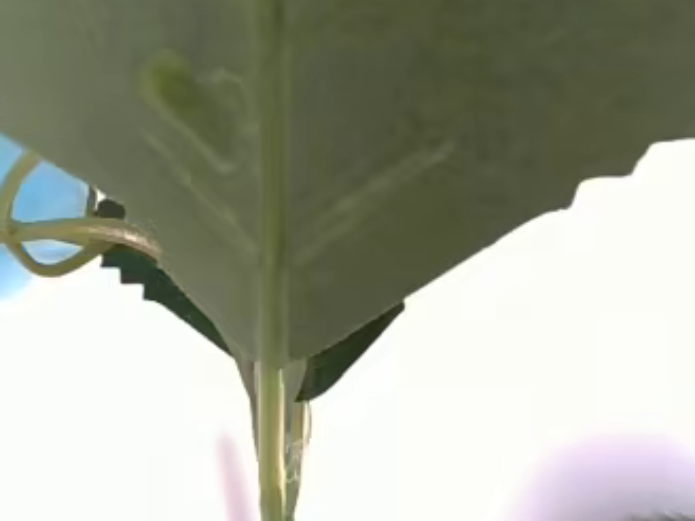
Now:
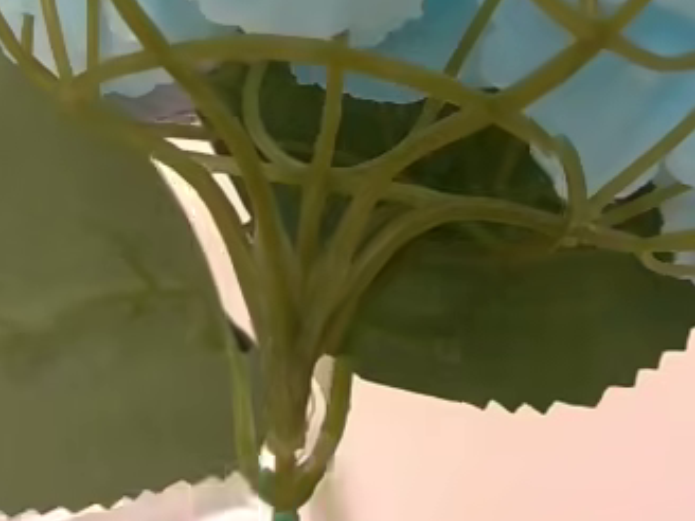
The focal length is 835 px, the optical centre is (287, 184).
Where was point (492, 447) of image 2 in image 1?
[405, 403]
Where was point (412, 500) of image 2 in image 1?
[319, 466]
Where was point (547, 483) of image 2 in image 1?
[464, 437]
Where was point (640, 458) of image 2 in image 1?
[565, 402]
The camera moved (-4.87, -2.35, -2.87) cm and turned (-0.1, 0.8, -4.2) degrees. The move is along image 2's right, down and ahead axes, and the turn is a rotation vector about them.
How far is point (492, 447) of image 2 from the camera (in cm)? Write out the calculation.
Same point in image 1: (405, 403)
Lens distortion: small
Corrected for the turn = (405, 403) rotated by (0.1, -0.8, 4.2) degrees = (377, 409)
Disparity in x = 377 − 492 = -115 px
Pixels from centre = 377 − 287 = 90 px
Depth = (focal length × move right − pixels from centre × move ahead) / disparity = (835 × (-4.87) − 90 × (-2.87)) / (-115) = (-4066.45 − (-258.3)) / (-115) = -3808.15 / (-115) = 33.1 cm
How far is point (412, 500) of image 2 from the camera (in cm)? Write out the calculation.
Same point in image 1: (319, 466)
Lens distortion: small
Corrected for the turn = (319, 466) rotated by (0.1, -0.8, 4.2) degrees = (287, 465)
Disparity in x = 287 − 412 = -125 px
Pixels from centre = 287 − 287 = 0 px
Depth = (focal length × move right − pixels from centre × move ahead) / disparity = (835 × (-4.87) − 0 × (-2.87)) / (-125) = (-4066.45 − 0) / (-125) = -4066.45 / (-125) = 32.5 cm
